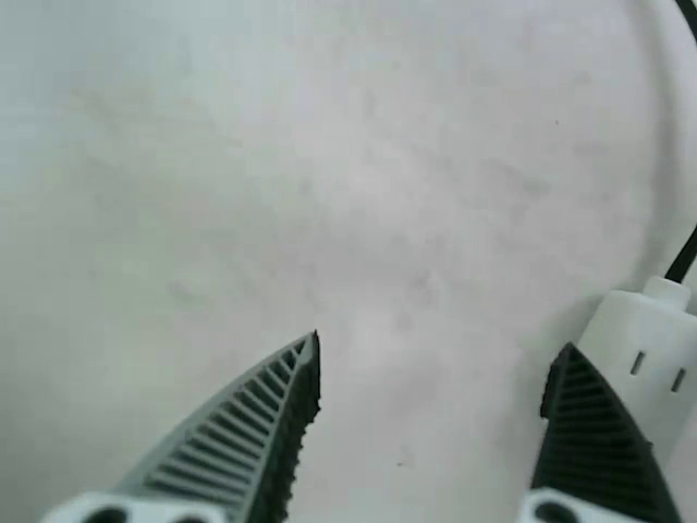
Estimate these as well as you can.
> How far is it from pixel (x=167, y=420) over to pixel (x=533, y=360), in mm?
Roughly 121 mm
> How much farther into the scene does pixel (x=426, y=198) lie than pixel (x=141, y=498), in mm?
Roughly 81 mm
> How far does pixel (x=232, y=123) lie from the point of view of this shot, in mm?
Roughly 161 mm
> Can you tell how far pixel (x=167, y=420) is from the camera, in mm?
Roughly 165 mm
> Has pixel (x=133, y=85) got more than 100 mm of space between it and the camera?
Yes
